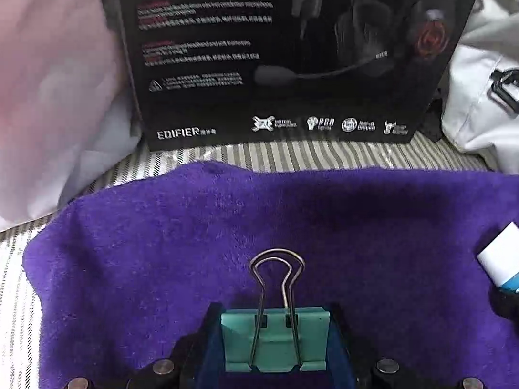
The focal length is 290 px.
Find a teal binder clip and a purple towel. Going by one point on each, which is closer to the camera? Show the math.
Teal binder clip: at (264, 341), depth ~ 10.4 cm
Purple towel: at (126, 271), depth ~ 12.4 cm
Compare the depths: 10.4 < 12.4
Closer to the camera: teal binder clip
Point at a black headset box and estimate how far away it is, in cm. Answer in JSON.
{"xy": [269, 22], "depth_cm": 12.3}
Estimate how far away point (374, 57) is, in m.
0.147
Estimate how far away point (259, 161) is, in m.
0.191
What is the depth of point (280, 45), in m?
0.136
